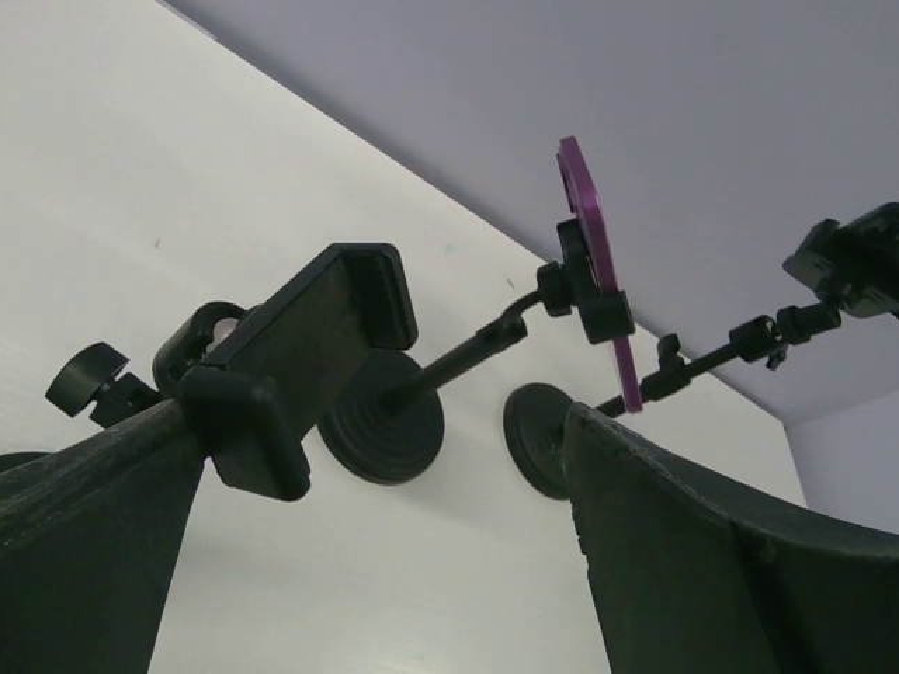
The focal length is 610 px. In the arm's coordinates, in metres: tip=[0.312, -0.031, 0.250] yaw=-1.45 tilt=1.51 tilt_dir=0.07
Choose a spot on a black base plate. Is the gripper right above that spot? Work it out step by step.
Black base plate: pixel (537, 403)
Where the gripper would land: (123, 591)
Offset right in the image: about 0.315 m
Offset up in the image: about 0.205 m
Image right, in the arm's axes = (cos(yaw), sin(yaw)) = (cos(-1.45), sin(-1.45)) = (0.121, -0.993)
Image up, in the arm's axes = (-sin(yaw), cos(yaw)) = (0.993, 0.121)
Move = offset right * image right + offset up * image up = 0.315 * (0.121, -0.993) + 0.205 * (0.993, 0.121) = (0.242, -0.288) m
Target = tip + move = (0.312, -0.031) + (0.242, -0.288) = (0.554, -0.319) m
Length of the move = sqrt(0.242^2 + (-0.288)^2) = 0.376 m
Lined up (within 0.02 m)? 0.376 >= 0.02, so no
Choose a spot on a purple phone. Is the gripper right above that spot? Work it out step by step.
Purple phone: pixel (575, 172)
Where the gripper would land: (123, 591)
Offset right in the image: about 0.093 m
Offset up in the image: about 0.146 m
Image right, in the arm's axes = (cos(yaw), sin(yaw)) = (cos(-1.45), sin(-1.45)) = (0.121, -0.993)
Image up, in the arm's axes = (-sin(yaw), cos(yaw)) = (0.993, 0.121)
Move = offset right * image right + offset up * image up = 0.093 * (0.121, -0.993) + 0.146 * (0.993, 0.121) = (0.156, -0.075) m
Target = tip + move = (0.312, -0.031) + (0.156, -0.075) = (0.468, -0.106) m
Length of the move = sqrt(0.156^2 + (-0.075)^2) = 0.173 m
Lined up (within 0.02 m)? 0.173 >= 0.02, so no
